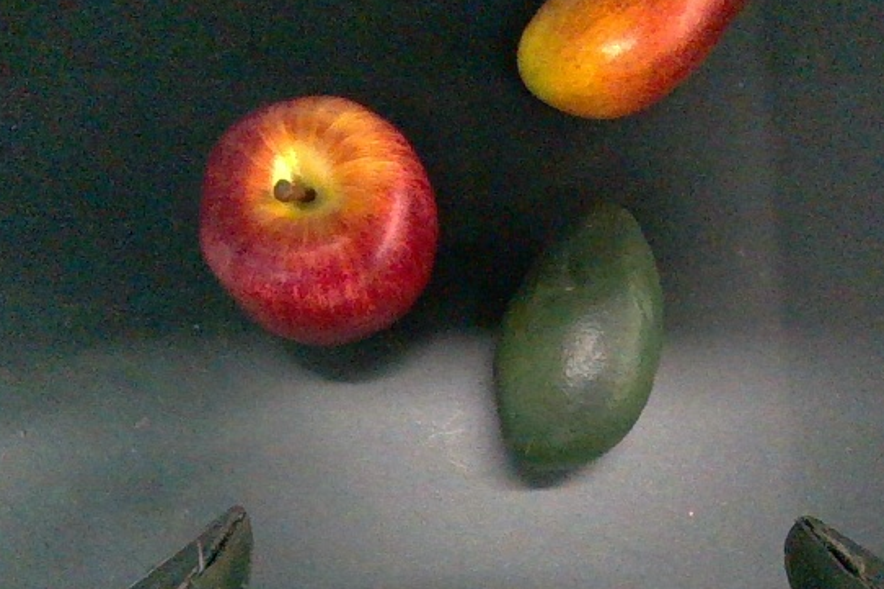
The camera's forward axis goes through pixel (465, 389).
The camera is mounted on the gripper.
In cm, how far is the apple from the fingertips along x, y and z, given camera axes x right, y down, z forward? Positive values mean it lies in that axis's positive direction from the fingertips.
[-5.1, -7.3, 9.2]

